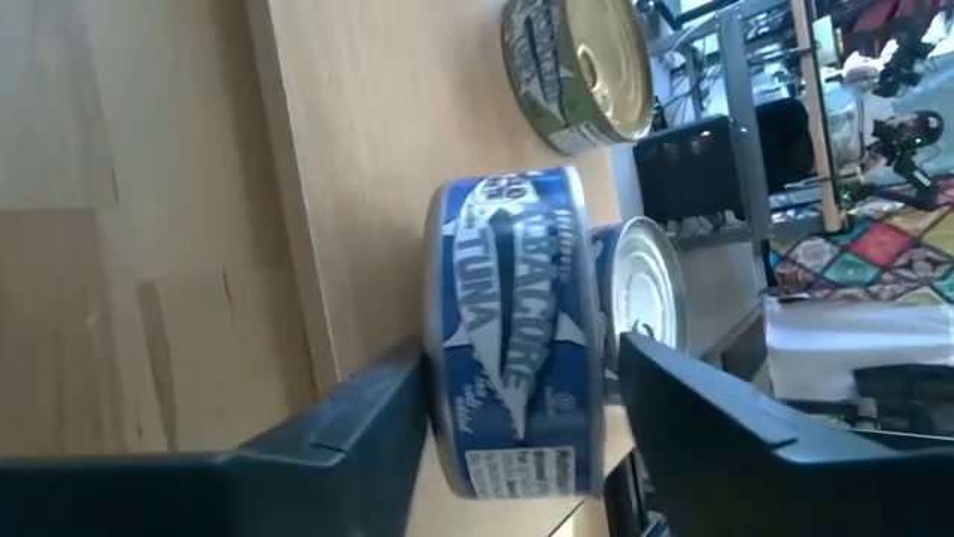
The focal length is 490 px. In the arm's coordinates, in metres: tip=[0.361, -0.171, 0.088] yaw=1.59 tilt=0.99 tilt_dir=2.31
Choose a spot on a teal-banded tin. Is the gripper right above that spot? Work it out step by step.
Teal-banded tin: pixel (637, 261)
Spot straight below the gripper: (532, 351)
Gap right in the picture ≈ 0.107 m
Gap up in the picture ≈ 0.044 m
Picture right, in the arm's axes = (cos(yaw), sin(yaw)) = (cos(1.59), sin(1.59)) = (-0.019, 1.000)
Picture up, in the arm's axes = (-sin(yaw), cos(yaw)) = (-1.000, -0.019)
Move = gap right × picture right + gap up × picture up = 0.107 × (-0.019, 1.000) + 0.044 × (-1.000, -0.019) = (-0.046, 0.106) m
Goal = tip + move = (0.361, -0.171) + (-0.046, 0.106) = (0.315, -0.065) m
Length of the move = √((-0.046)² + 0.106²) = 0.116 m
Lined up (within 0.02 m)? 0.116 ≥ 0.02, so no
